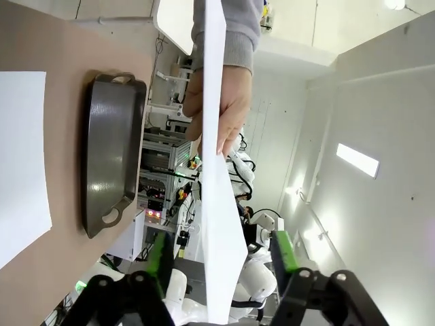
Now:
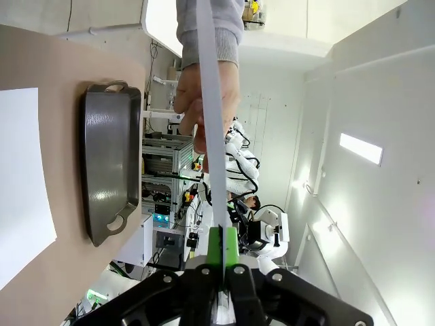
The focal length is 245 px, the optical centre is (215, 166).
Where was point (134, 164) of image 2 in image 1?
[133, 158]
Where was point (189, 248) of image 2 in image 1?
[178, 246]
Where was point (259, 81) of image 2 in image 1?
[261, 84]
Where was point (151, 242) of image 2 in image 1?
[141, 237]
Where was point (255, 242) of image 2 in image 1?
[250, 245]
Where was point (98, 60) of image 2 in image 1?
[108, 49]
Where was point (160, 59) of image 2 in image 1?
[164, 54]
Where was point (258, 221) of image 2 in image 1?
[254, 225]
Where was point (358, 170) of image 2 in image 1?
[353, 182]
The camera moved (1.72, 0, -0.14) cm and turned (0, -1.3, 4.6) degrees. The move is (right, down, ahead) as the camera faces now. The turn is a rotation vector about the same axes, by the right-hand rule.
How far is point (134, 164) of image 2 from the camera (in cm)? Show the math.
In image 1: (133, 158)
Lens distortion: small
Corrected for the turn = (133, 158) rotated by (0, 1.3, -4.6) degrees = (139, 164)
Shift in x = 139 − 134 = 5 px, too small to triangulate
Depth by eye ≈ 74.6 cm
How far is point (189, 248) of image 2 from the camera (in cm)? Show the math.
In image 1: (178, 246)
Lens distortion: too large to triangulate
Depth by eye ≈ 252.2 cm
